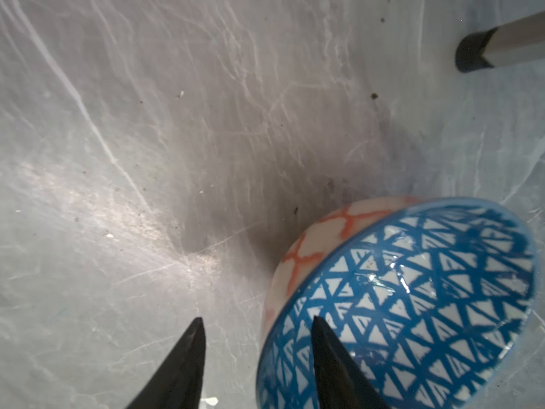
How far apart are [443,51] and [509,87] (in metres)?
0.050

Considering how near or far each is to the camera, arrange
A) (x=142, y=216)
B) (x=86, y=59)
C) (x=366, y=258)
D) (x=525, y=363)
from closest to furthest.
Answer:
(x=86, y=59) → (x=142, y=216) → (x=366, y=258) → (x=525, y=363)

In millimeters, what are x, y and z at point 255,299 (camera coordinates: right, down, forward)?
(-10, 53, 138)

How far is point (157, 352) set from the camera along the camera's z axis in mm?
133

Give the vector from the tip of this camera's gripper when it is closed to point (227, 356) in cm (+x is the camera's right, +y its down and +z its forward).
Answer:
(-2.3, 4.3, 5.2)

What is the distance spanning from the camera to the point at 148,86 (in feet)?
0.292

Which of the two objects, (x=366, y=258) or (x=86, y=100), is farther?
(x=366, y=258)

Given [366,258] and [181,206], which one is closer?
[181,206]

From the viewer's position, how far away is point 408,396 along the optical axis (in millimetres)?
121

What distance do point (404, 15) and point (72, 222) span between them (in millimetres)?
174

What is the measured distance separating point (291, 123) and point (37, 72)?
0.332ft

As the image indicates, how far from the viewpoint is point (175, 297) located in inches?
4.88

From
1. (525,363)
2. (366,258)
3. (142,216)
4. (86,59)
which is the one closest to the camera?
(86,59)

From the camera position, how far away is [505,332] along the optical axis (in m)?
0.110

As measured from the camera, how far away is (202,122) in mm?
99

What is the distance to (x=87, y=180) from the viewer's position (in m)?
0.094

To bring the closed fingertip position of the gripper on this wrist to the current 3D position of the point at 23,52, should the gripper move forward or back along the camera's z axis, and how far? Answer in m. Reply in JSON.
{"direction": "back", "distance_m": 0.019}

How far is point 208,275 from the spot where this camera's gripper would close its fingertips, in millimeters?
43

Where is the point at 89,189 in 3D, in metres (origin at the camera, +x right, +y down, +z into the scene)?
(-0.080, -0.006, 0.096)

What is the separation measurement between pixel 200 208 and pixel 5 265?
9.0 cm

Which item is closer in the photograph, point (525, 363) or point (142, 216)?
point (142, 216)

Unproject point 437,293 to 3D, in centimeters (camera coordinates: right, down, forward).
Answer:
(8.5, 4.3, 12.5)

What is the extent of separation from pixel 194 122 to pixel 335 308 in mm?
120

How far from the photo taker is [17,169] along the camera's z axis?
0.284 ft

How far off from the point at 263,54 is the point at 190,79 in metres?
0.032

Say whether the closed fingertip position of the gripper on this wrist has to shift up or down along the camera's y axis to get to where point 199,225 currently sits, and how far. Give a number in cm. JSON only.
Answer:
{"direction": "up", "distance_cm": 3.8}

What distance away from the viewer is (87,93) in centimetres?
8.5
